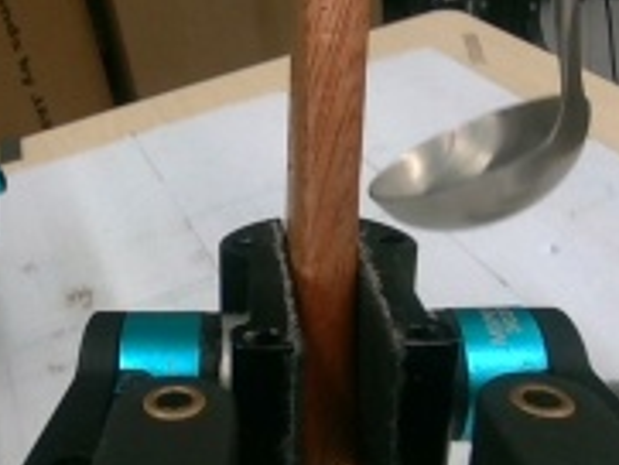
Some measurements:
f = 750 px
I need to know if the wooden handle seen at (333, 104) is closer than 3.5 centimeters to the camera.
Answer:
No
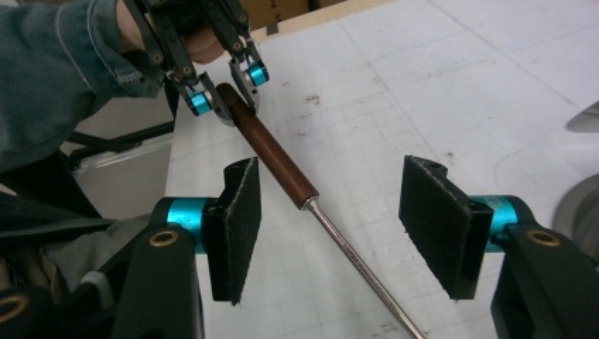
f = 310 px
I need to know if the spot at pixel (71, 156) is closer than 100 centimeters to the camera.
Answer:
No
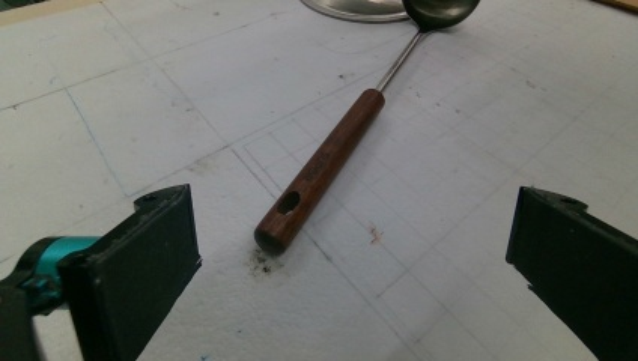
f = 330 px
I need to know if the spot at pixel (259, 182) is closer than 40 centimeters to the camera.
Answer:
Yes
